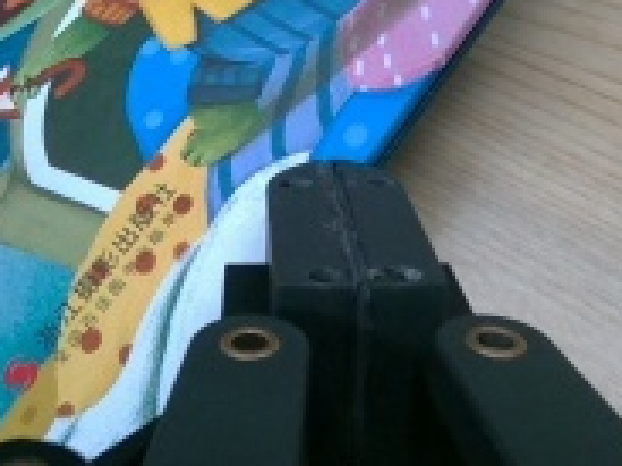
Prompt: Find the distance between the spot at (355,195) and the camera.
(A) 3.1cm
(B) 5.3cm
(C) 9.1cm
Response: (C)

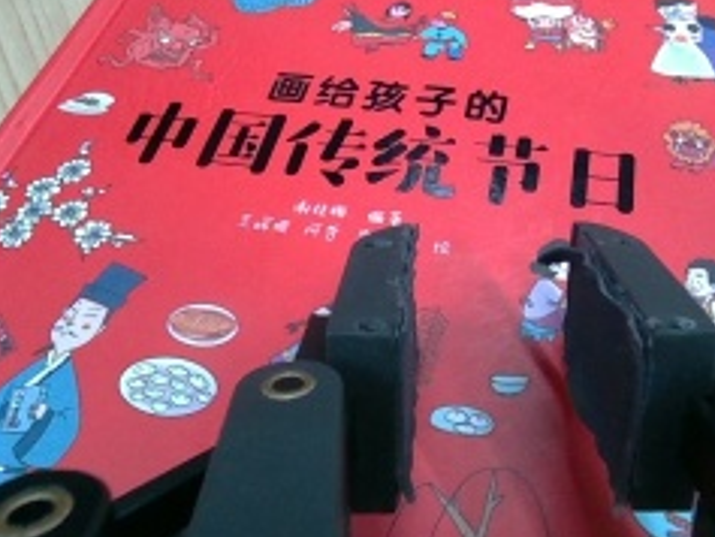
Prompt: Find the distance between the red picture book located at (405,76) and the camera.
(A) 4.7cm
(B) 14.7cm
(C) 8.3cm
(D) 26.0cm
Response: (B)

